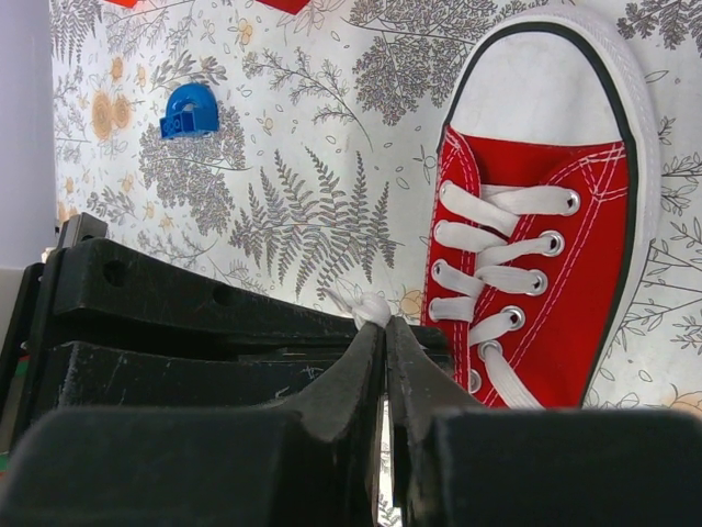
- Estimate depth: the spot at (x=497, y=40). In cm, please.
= 17.2
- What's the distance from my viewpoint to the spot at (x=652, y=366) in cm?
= 19.2
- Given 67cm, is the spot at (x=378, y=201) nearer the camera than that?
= yes
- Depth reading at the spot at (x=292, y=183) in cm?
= 32.1
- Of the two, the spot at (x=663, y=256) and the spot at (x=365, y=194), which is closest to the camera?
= spot at (x=663, y=256)
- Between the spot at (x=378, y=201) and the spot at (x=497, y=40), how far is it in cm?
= 12.0
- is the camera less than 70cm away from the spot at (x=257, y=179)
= yes
